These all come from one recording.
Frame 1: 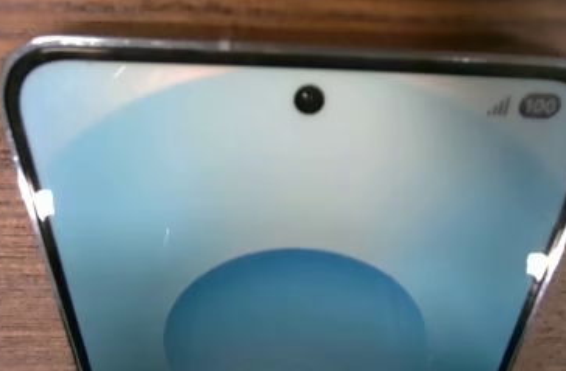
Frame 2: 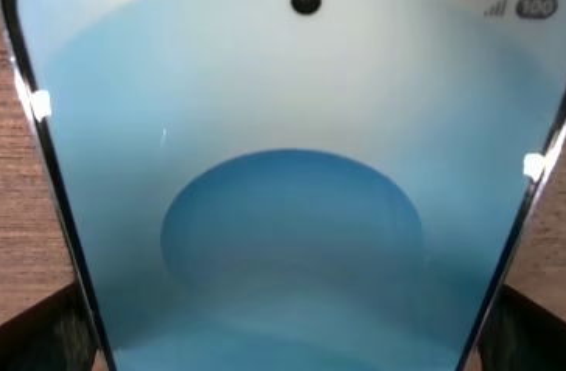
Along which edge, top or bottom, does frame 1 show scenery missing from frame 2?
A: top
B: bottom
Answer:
A: top
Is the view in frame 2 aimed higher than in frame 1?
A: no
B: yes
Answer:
A: no
